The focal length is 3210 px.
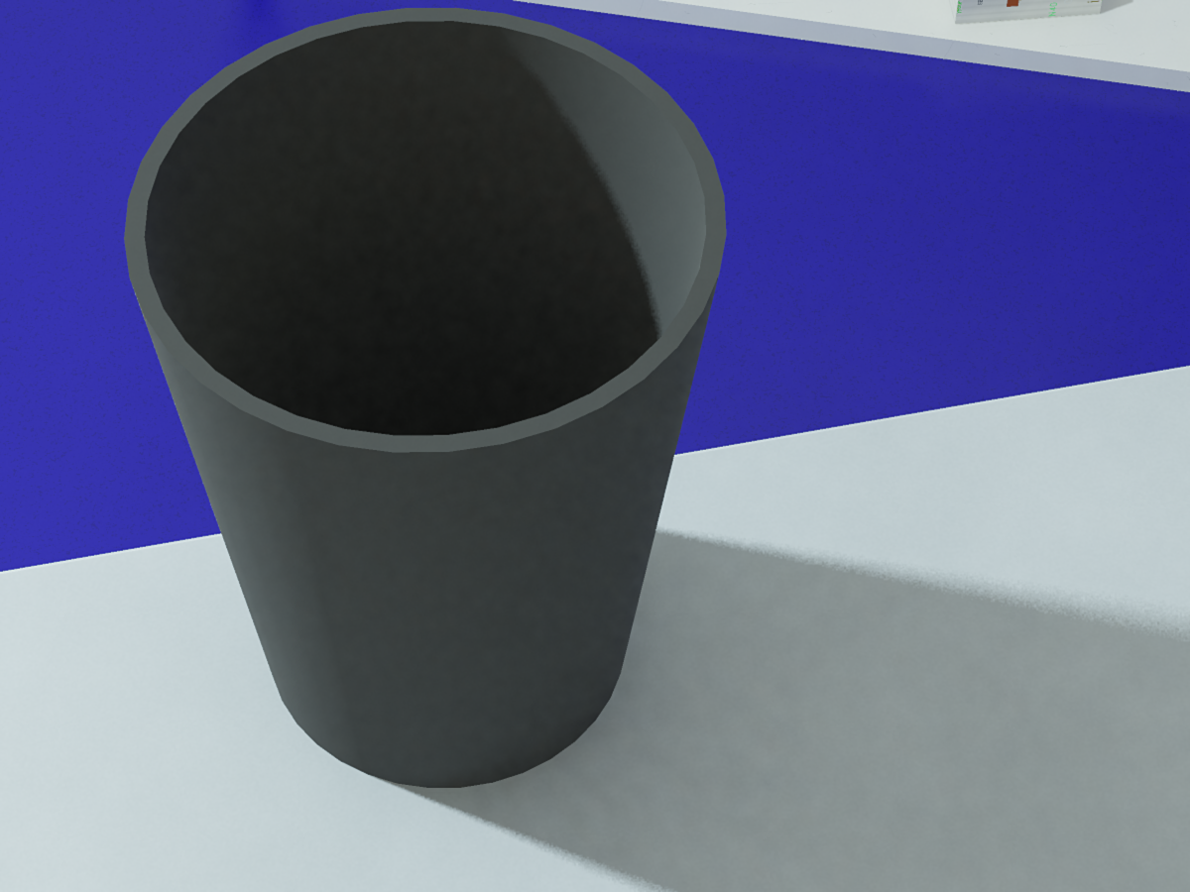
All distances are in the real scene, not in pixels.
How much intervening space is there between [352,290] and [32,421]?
3.390 feet

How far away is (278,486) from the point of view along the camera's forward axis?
0.468 metres

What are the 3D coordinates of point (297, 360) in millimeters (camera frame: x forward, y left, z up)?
(539, 50, 14)

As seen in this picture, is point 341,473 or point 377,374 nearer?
point 341,473

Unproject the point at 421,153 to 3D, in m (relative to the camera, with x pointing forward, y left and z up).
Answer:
(0.521, 0.028, 0.048)

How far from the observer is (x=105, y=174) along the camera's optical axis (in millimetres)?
1646

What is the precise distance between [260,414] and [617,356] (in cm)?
9.4

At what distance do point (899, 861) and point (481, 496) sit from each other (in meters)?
0.117

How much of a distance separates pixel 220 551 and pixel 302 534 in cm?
9.9

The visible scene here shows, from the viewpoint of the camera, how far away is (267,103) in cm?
50.2

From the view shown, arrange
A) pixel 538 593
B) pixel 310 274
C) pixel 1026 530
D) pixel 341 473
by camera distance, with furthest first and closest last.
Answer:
1. pixel 1026 530
2. pixel 310 274
3. pixel 538 593
4. pixel 341 473

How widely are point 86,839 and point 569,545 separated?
0.109 metres

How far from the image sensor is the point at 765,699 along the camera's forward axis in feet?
1.819

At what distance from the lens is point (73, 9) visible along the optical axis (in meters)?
1.721

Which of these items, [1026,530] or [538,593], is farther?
[1026,530]

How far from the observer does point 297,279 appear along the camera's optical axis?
0.529 meters

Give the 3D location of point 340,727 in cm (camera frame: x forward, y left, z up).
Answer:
(53.3, 4.2, -4.7)

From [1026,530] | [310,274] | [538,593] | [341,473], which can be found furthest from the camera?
[1026,530]

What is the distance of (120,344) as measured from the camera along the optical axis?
1.575 m

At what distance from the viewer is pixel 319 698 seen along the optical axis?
1.731 feet

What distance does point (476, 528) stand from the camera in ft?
1.539

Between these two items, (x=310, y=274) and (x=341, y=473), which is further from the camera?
(x=310, y=274)

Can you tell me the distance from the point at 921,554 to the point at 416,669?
0.112 meters
